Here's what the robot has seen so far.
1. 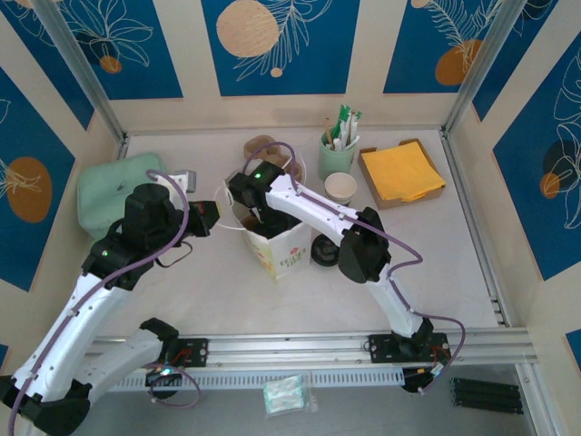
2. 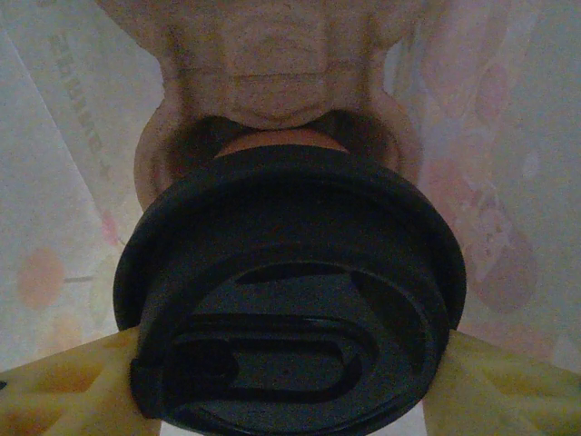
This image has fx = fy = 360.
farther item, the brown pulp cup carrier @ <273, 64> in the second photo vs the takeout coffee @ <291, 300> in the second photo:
the brown pulp cup carrier
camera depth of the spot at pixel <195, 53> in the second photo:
4 in
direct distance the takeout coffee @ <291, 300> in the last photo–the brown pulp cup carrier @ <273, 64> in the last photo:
3 in
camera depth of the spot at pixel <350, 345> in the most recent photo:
3 in
